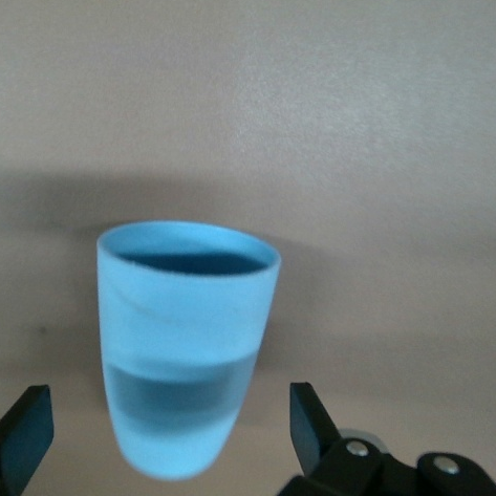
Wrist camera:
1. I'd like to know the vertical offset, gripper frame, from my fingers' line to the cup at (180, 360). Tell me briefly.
1.3 cm up relative to the gripper axis.
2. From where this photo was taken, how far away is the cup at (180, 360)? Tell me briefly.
The cup at (180, 360) sits about 16.6 cm away.
